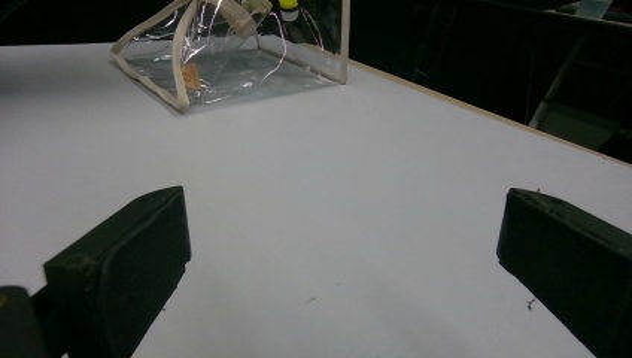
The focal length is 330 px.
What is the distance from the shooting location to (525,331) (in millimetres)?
167

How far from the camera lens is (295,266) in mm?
186

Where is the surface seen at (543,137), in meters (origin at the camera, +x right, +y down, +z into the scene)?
(0.280, -0.050, 0.395)

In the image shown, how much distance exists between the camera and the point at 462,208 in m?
0.252

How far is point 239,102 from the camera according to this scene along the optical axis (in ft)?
1.234

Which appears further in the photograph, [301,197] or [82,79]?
[82,79]

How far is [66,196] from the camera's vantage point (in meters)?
0.212

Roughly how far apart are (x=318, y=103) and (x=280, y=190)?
187 mm

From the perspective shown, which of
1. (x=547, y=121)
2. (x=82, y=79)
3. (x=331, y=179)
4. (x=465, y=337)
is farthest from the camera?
(x=547, y=121)

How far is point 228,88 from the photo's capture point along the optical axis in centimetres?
39.8

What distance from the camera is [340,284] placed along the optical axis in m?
0.179

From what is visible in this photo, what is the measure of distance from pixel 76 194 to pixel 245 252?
0.125m

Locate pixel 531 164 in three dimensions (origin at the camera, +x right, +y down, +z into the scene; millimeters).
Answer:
(221, -14, 329)

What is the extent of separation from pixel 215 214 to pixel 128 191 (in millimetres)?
65

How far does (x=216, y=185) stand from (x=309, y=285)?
0.356ft

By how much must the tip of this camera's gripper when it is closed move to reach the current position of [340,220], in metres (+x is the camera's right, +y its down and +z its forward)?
(0.009, 0.022, 0.112)

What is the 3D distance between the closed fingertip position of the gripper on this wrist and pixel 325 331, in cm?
8.0

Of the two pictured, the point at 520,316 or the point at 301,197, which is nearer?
the point at 520,316

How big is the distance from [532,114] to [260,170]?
5.434ft

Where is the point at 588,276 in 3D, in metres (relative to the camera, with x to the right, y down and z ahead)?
(0.058, 0.021, 0.068)

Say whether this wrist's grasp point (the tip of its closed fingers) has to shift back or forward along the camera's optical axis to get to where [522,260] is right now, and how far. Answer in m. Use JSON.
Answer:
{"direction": "back", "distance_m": 0.026}

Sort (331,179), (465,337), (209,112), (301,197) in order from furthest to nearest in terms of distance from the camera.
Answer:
(209,112)
(331,179)
(301,197)
(465,337)

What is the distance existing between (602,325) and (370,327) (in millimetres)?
108

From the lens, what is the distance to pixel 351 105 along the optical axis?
1.343 feet

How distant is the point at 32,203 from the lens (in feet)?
0.665

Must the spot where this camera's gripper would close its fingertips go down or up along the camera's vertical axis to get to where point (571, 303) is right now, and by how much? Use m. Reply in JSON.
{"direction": "down", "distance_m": 0.022}

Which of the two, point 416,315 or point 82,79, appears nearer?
point 416,315
